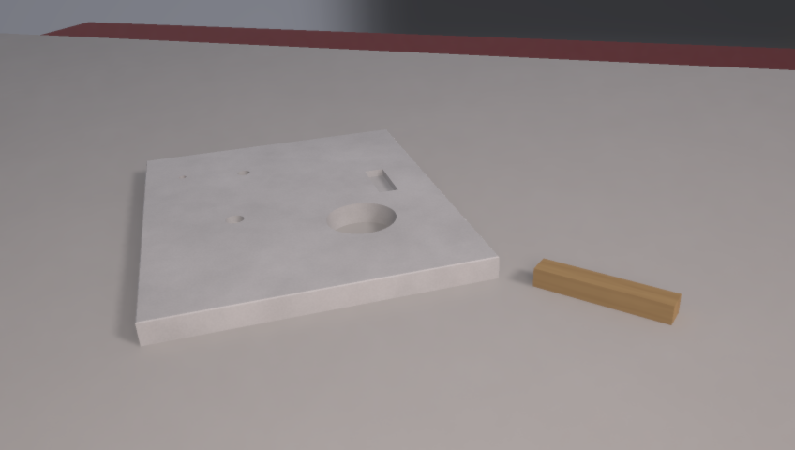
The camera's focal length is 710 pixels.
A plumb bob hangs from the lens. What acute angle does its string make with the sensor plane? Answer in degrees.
26
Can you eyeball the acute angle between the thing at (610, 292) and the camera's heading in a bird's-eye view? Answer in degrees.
55
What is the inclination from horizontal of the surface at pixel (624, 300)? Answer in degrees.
90
